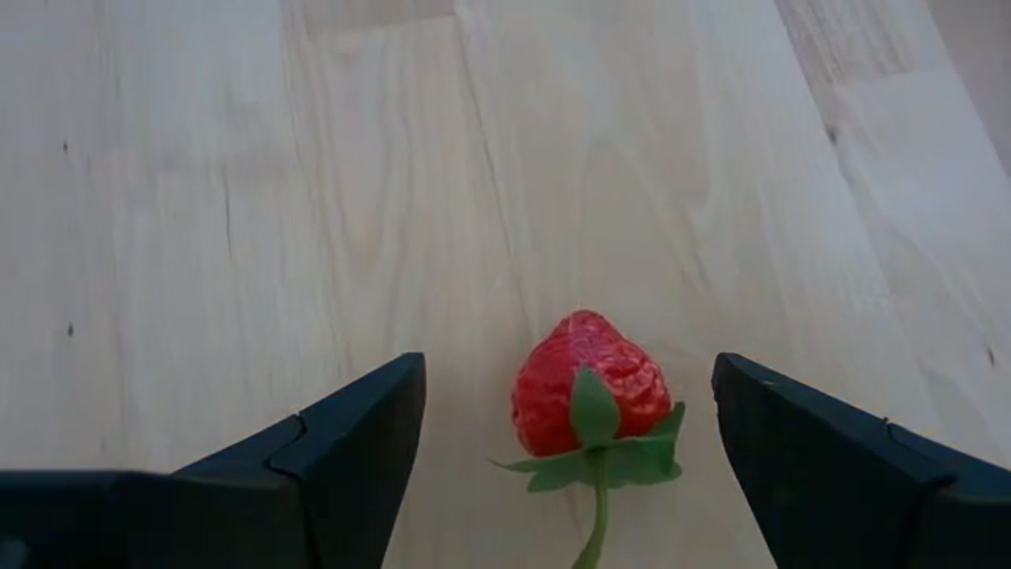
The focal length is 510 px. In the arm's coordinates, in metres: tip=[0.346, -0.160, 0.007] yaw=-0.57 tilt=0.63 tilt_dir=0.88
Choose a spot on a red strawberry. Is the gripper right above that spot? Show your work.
Red strawberry: pixel (585, 342)
Going straight down, the gripper lands at: (557, 378)
Gap right in the image ≈ 0.005 m
Gap up in the image ≈ 0.007 m
Image right, in the arm's axes = (cos(yaw), sin(yaw)) = (cos(-0.57), sin(-0.57)) = (0.842, -0.540)
Image up, in the arm's axes = (-sin(yaw), cos(yaw)) = (0.540, 0.842)
Move = gap right × image right + gap up × image up = 0.005 × (0.842, -0.540) + 0.007 × (0.540, 0.842) = (0.008, 0.003) m
Target = tip + move = (0.346, -0.160) + (0.008, 0.003) = (0.354, -0.157) m
Distance to move = √(0.008² + 0.003²) = 0.009 m
Lined up (within 0.02 m)? 0.009 < 0.02, so yes
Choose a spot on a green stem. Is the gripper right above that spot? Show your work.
Green stem: pixel (594, 457)
Going straight down, the gripper lands at: (557, 378)
Gap right in the image ≈ 0.005 m
Gap up in the image ≈ -0.016 m
Image right, in the arm's axes = (cos(yaw), sin(yaw)) = (cos(-0.57), sin(-0.57)) = (0.842, -0.540)
Image up, in the arm's axes = (-sin(yaw), cos(yaw)) = (0.540, 0.842)
Move = gap right × image right + gap up × image up = 0.005 × (0.842, -0.540) + (-0.016) × (0.540, 0.842) = (-0.004, -0.016) m
Target = tip + move = (0.346, -0.160) + (-0.004, -0.016) = (0.342, -0.176) m
Distance to move = √((-0.004)² + (-0.016)²) = 0.016 m
Lined up (within 0.02 m)? 0.016 < 0.02, so yes
